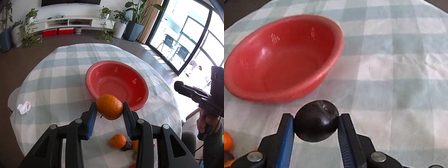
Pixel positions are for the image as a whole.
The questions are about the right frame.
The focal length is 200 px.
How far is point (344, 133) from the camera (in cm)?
10.2
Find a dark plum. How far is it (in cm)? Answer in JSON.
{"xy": [317, 124], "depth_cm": 11.2}
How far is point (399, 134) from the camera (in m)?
0.212
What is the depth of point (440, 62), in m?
0.265
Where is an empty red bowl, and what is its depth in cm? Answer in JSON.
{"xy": [281, 57], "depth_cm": 37.5}
